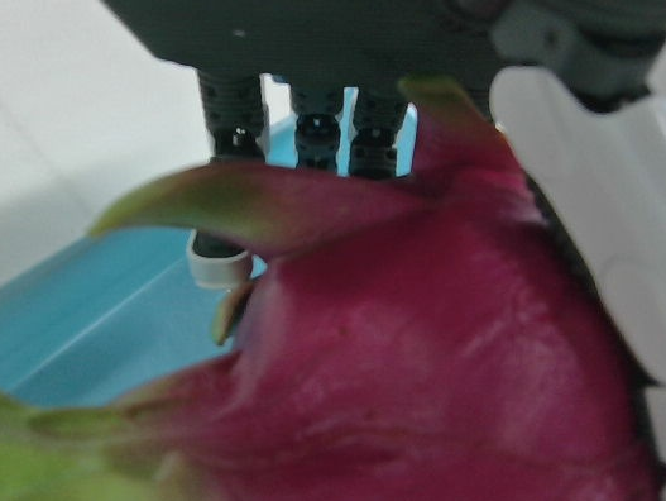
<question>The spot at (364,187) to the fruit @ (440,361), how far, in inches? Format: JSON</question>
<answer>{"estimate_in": 1.5}</answer>
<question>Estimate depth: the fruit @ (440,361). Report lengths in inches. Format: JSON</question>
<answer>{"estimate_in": 3.5}</answer>
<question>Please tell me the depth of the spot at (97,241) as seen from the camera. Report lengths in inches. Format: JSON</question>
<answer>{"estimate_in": 10.8}</answer>
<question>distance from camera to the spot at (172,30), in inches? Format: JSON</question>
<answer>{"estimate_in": 3.6}</answer>
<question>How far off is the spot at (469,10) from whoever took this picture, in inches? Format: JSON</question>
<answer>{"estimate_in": 3.0}</answer>
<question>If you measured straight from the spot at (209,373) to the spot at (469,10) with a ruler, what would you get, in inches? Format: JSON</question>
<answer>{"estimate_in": 3.2}</answer>
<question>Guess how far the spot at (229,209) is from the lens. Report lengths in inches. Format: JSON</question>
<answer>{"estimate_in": 4.6}</answer>
